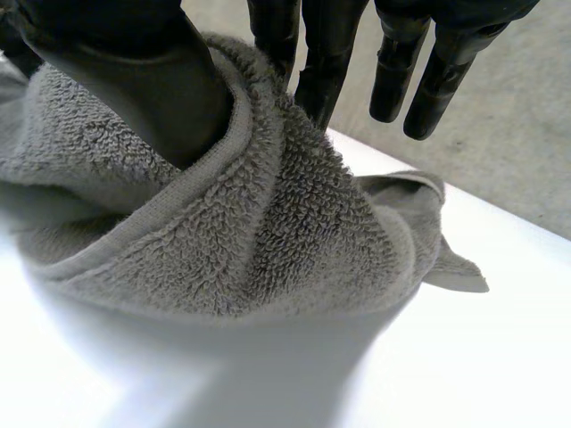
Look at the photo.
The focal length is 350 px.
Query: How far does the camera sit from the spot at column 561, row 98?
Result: around 578mm
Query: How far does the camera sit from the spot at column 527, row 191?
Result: around 638mm
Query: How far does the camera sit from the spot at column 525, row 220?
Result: around 646mm
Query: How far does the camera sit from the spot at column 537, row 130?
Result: around 606mm
